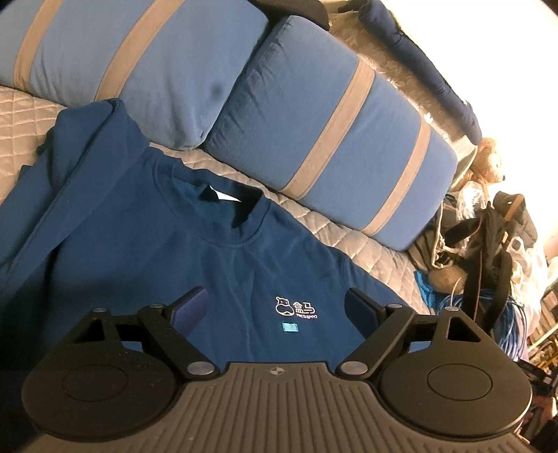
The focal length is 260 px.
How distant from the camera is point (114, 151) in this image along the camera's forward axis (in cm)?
22.6

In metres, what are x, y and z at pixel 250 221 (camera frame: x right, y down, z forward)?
(-0.036, -0.017, 0.362)

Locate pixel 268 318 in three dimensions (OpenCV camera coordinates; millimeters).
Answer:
(-8, 94, 275)

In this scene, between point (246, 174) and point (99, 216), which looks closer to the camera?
point (99, 216)

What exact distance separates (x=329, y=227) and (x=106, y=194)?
40.8cm

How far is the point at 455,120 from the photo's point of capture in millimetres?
563

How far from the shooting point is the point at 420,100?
0.56 meters

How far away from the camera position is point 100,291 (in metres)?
0.17

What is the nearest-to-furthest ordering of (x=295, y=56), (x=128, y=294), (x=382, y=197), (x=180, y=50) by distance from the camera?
(x=128, y=294) → (x=180, y=50) → (x=295, y=56) → (x=382, y=197)

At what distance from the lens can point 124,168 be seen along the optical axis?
245 millimetres

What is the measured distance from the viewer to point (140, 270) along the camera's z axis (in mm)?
211

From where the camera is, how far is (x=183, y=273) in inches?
9.67

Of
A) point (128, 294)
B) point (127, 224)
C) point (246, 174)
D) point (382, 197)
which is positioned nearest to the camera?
point (128, 294)

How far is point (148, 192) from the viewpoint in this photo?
268 millimetres

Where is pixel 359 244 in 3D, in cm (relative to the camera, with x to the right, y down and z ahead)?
(17.1, 2.2, 51.0)

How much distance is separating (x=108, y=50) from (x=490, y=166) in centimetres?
120.4

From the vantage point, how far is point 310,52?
0.37 metres

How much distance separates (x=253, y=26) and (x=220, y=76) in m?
0.12

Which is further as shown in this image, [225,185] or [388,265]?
[388,265]

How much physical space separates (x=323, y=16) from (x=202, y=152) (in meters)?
0.37

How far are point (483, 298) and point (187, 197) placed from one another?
0.73 metres

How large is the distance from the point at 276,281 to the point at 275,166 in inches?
8.80

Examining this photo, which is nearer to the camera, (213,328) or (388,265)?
(213,328)
